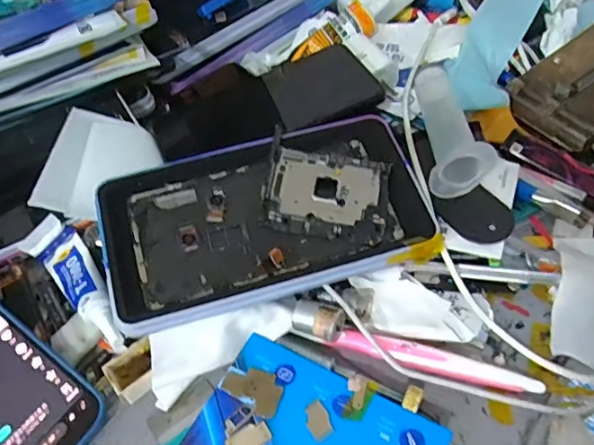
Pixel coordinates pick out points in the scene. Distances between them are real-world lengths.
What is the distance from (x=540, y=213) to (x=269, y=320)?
0.19 m

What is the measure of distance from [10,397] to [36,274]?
8.0 cm

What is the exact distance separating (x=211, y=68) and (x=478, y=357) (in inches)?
11.83

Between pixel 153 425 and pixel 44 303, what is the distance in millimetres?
105

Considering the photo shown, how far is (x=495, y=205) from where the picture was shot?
0.32 m

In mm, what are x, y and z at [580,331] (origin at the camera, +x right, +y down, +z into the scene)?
(157, 61, 291)

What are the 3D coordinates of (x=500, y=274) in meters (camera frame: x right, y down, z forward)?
(0.120, 0.031, 0.308)

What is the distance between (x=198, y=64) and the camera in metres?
0.42

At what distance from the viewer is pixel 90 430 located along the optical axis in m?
0.26

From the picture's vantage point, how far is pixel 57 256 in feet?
1.04

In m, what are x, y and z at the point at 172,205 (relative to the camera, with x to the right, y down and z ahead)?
(-0.075, -0.011, 0.304)

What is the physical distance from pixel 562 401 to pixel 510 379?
0.03m

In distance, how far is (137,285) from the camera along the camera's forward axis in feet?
0.91

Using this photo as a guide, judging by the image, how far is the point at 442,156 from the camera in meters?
0.32

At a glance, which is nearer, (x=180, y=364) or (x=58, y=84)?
(x=180, y=364)

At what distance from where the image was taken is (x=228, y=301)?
278 mm

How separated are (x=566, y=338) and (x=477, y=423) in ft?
0.24

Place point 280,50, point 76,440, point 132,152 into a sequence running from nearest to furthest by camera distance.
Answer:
1. point 76,440
2. point 132,152
3. point 280,50

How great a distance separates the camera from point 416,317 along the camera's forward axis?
0.30 meters

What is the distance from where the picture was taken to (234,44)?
16.99 inches

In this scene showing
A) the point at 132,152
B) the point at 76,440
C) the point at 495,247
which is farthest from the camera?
the point at 132,152
